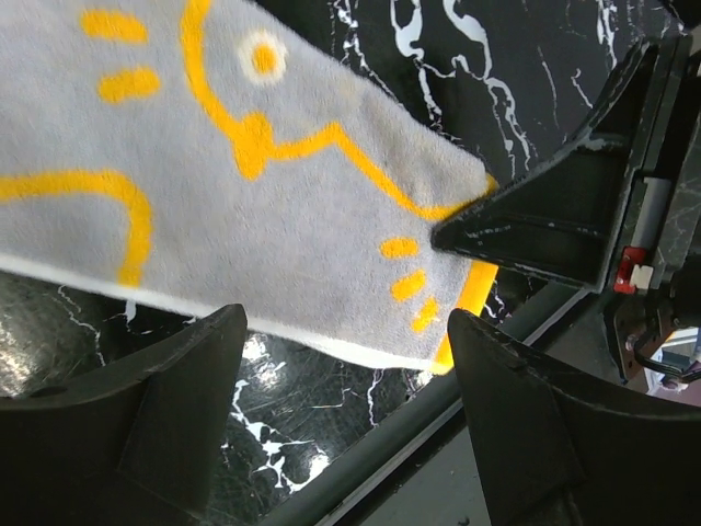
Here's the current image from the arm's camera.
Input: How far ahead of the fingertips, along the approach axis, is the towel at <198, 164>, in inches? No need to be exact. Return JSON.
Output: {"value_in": 2}
